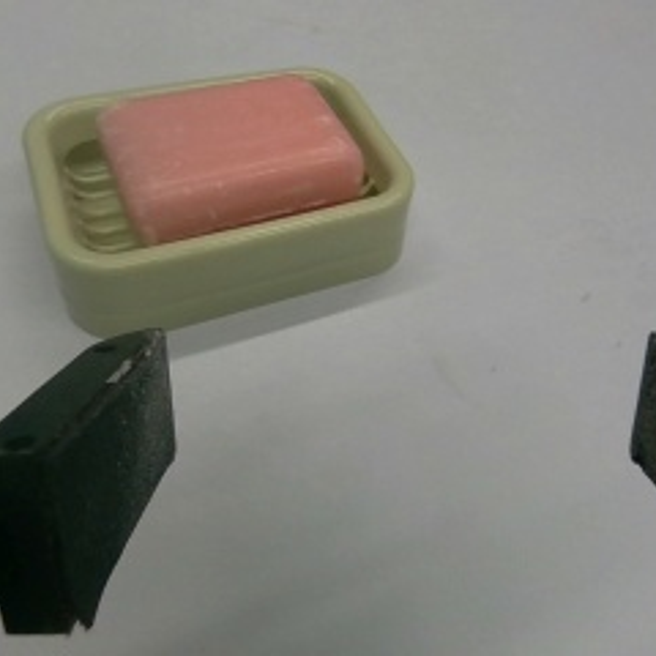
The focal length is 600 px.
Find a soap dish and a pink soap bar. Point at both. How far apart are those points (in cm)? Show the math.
Soap dish: pixel (165, 285), depth ≈ 18.1 cm
Pink soap bar: pixel (233, 157), depth ≈ 18.2 cm
Offset across the image ≈ 4.5 cm
Depth offset = 18.2 − 18.1 = 0.1 cm
Distance = √(offset across the image² + depth offset²) = √(4.5² + 0.1²) = 4.5 cm
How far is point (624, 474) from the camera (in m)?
0.19
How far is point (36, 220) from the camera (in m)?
0.22
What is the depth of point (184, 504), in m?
0.17
